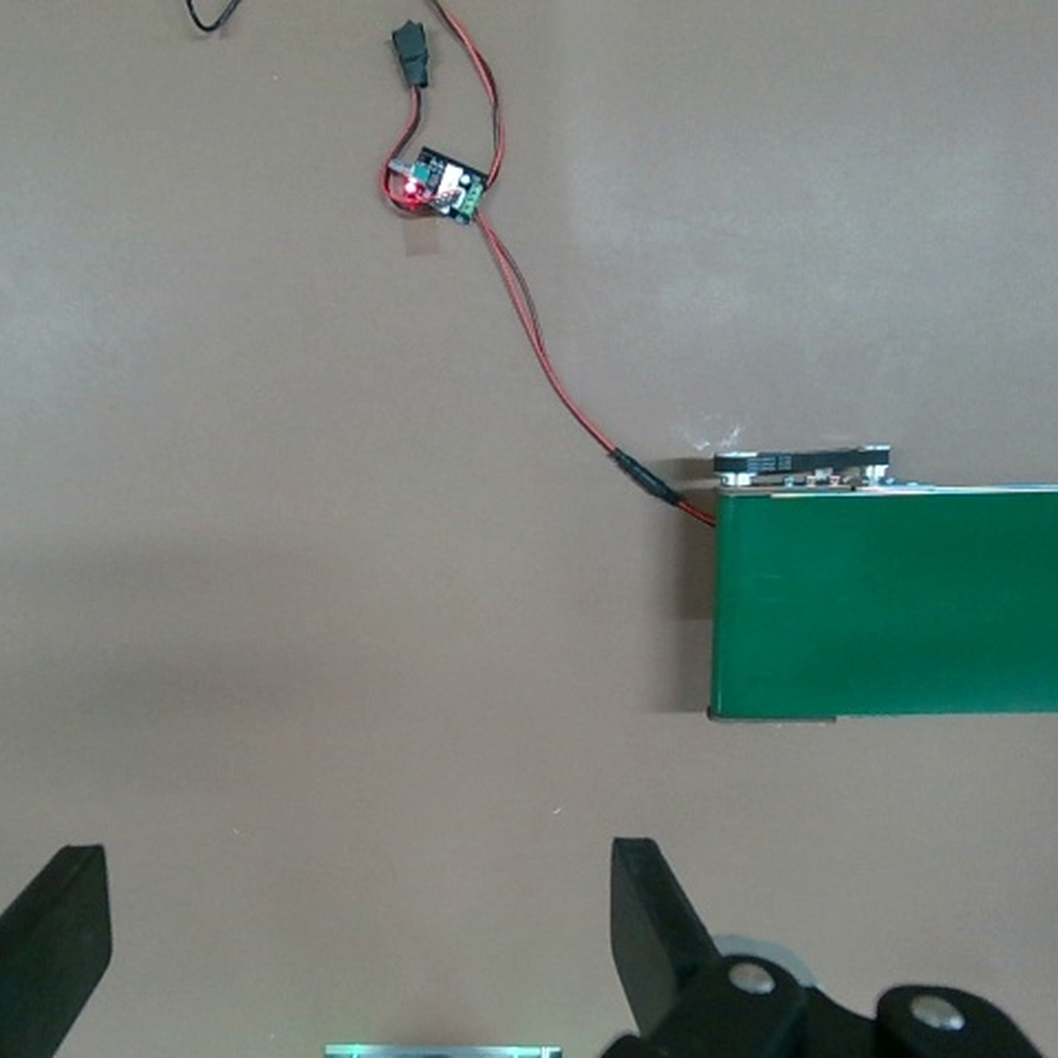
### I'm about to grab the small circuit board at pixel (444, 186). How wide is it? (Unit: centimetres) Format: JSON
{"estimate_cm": 3.4}

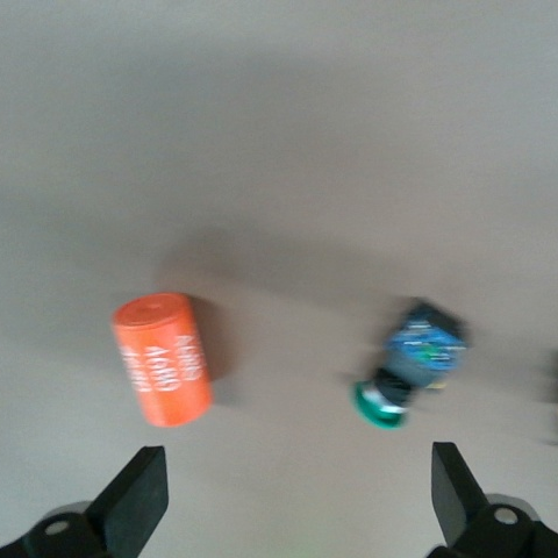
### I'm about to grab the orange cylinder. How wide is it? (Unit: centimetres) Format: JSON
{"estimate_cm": 4.7}

